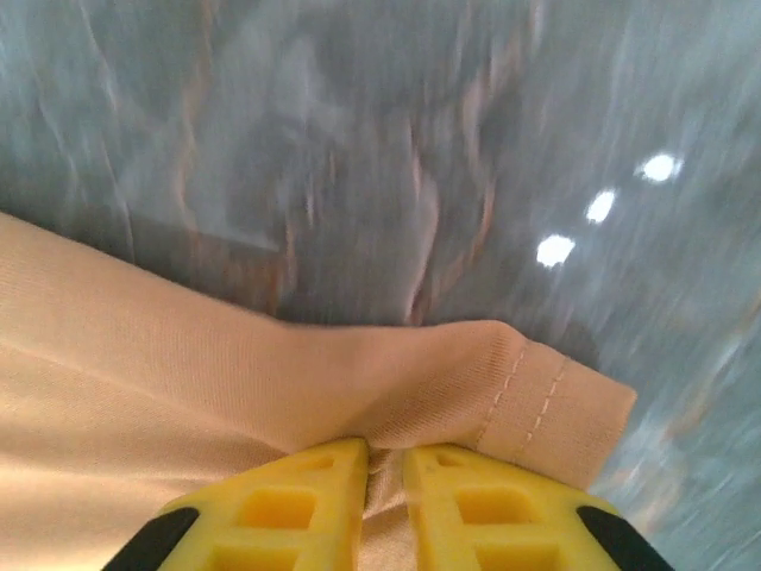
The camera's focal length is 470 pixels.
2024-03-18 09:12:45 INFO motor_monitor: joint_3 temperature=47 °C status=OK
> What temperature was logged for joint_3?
47 °C
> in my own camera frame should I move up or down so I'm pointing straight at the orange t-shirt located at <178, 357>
up
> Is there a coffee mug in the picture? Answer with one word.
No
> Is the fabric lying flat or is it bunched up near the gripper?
The fabric is bunched up and creased near the gripper.
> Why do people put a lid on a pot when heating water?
A lid keeps the heat in, so the water boils faster.
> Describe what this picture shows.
Two yellow gripper fingers are at a piece of tan-orange fabric with a stitched hem, lying on a shiny grey surface with brownish veins.
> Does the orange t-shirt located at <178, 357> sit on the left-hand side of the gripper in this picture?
yes
